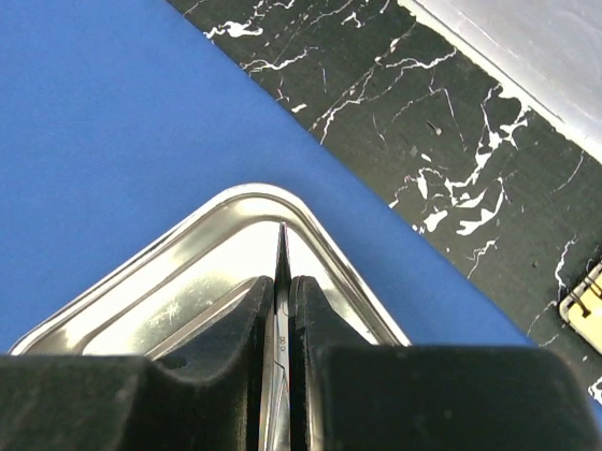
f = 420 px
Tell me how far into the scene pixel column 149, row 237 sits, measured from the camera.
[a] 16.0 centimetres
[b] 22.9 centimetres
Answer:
[b]
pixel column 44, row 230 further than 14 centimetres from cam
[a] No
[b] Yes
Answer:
[b]
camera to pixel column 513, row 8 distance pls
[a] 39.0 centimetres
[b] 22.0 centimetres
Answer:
[b]
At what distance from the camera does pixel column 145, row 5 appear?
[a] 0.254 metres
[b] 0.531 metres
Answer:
[a]
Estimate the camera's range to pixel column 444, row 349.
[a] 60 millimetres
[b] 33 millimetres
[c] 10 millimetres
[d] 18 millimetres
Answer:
[b]
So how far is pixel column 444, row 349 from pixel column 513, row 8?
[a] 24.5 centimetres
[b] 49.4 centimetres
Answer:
[a]
